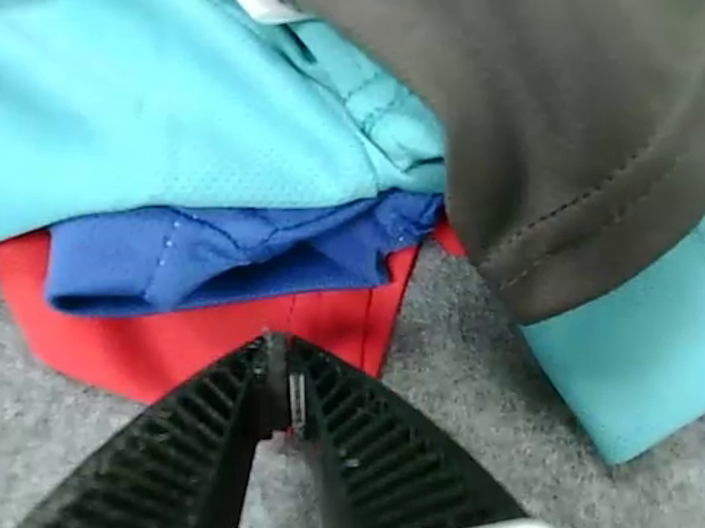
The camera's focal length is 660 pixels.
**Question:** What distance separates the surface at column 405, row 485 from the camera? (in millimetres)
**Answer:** Maybe 89 mm.

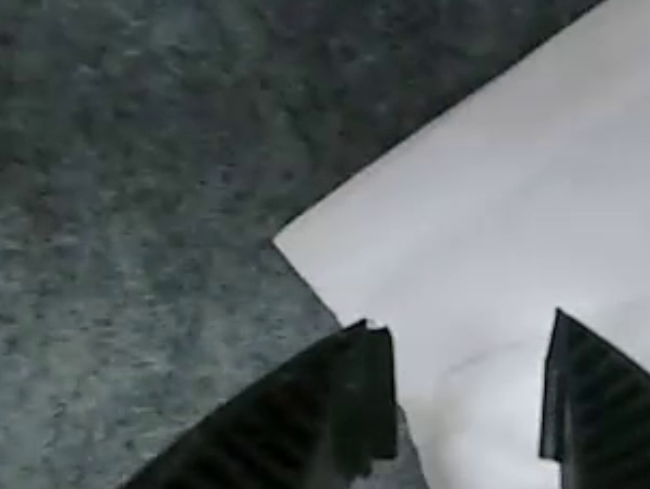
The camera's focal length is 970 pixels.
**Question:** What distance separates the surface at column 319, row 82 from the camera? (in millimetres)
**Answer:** Maybe 162 mm.

